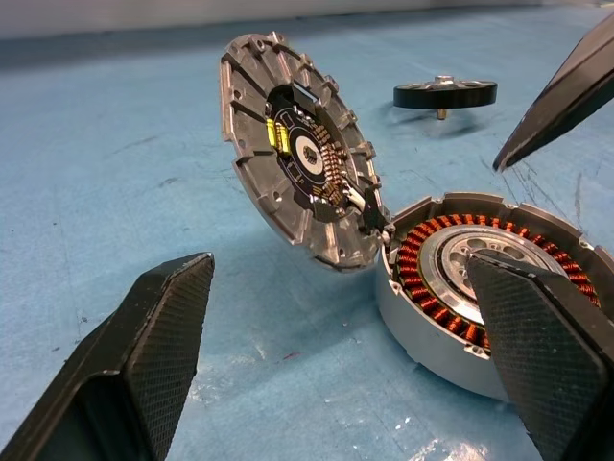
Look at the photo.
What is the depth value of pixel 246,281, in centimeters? Its depth is about 19.1 cm.
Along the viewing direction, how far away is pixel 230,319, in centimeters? The camera is 17.5 cm from pixel 230,319.
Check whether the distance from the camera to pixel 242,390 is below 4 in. No.
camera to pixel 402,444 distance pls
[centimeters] Its depth is about 13.4 cm.
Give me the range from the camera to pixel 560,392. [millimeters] Close to 67 mm.
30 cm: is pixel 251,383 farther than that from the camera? No.
